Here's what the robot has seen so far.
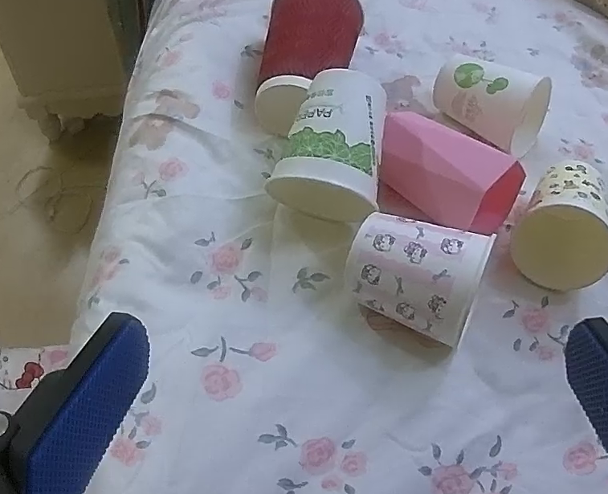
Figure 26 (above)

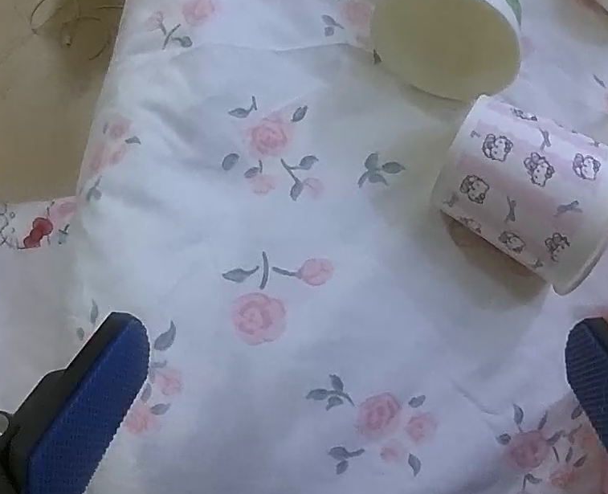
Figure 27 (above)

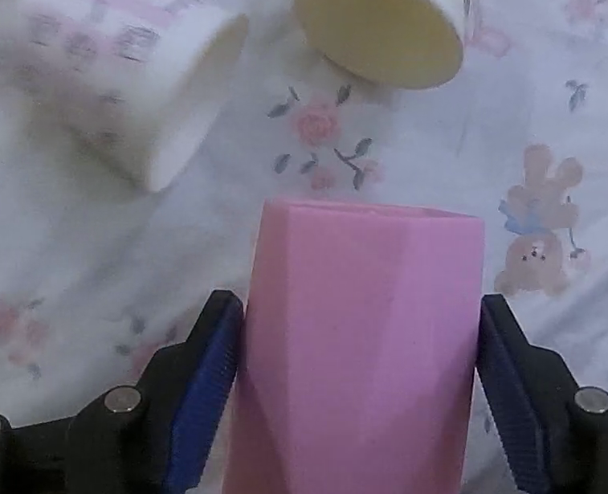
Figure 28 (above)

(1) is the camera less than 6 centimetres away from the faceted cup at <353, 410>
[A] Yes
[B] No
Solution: B
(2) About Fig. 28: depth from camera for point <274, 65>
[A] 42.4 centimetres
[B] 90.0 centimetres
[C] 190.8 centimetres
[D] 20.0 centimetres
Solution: D
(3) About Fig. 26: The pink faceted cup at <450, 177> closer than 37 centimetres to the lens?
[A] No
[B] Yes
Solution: B
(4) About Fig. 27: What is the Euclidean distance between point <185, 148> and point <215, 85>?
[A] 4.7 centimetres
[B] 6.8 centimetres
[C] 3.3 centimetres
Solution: C
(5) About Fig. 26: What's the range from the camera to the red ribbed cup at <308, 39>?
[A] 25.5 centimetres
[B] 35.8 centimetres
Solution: B
